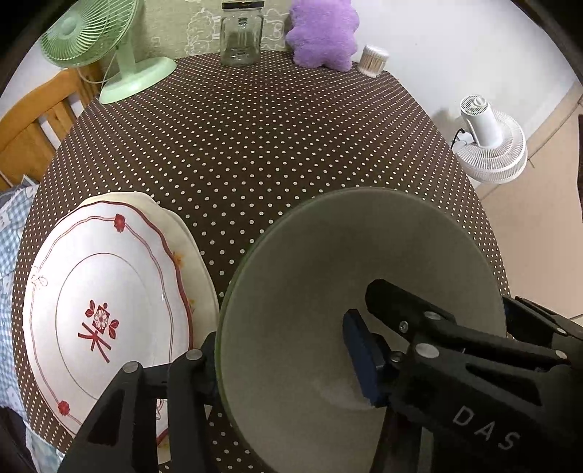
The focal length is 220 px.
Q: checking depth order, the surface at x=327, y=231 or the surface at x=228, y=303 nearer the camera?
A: the surface at x=228, y=303
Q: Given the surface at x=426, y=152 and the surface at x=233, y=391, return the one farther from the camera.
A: the surface at x=426, y=152
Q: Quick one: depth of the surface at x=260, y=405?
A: ~68mm
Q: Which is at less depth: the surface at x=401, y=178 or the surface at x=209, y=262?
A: the surface at x=209, y=262
